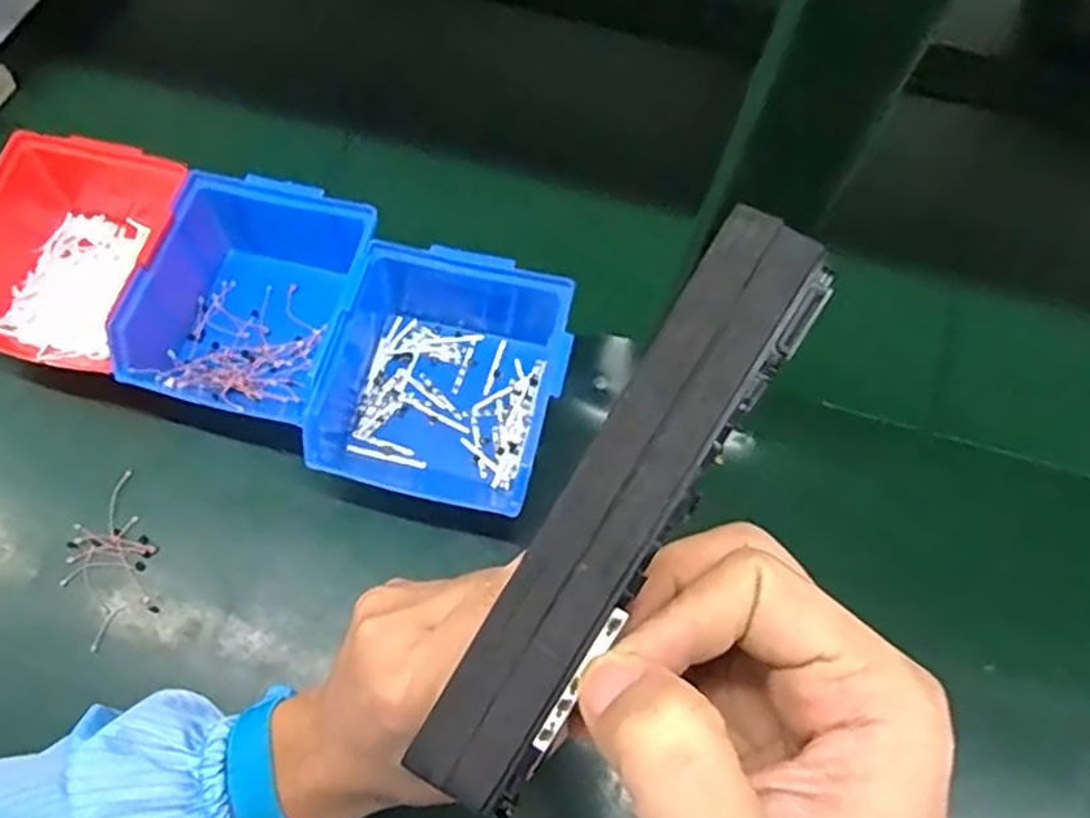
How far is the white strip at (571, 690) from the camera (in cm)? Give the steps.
Edge pixels: (622, 608), (538, 752)
Real span ≈ 3.9 cm
Apparent span = √((622 − 538)² + (752 − 608)²) = 167 px
Focal length ≈ 770 px
Depth = focal length × real span ÷ apparent span = 770 × 3.9 ÷ 167 = 18.0 cm
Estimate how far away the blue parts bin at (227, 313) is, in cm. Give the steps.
Edge pixels: (275, 180), (199, 405)
Real span ≈ 14.3 cm
Apparent span = √((275 − 199)² + (405 − 180)²) = 237 px
Depth = focal length × real span ÷ apparent span = 770 × 14.3 ÷ 237 = 46.5 cm
